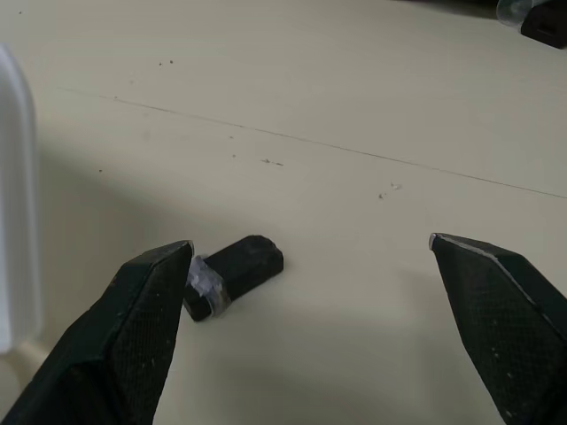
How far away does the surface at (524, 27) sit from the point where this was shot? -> Somewhere near 28.1 cm.
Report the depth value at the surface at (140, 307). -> That's 6.7 cm.
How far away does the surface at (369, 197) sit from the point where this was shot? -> Roughly 16.7 cm from the viewpoint.
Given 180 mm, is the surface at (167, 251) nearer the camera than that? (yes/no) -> yes
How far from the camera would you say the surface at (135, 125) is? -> Looks like 20.1 cm.
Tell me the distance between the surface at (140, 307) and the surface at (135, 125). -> Around 16.1 cm, point to point.
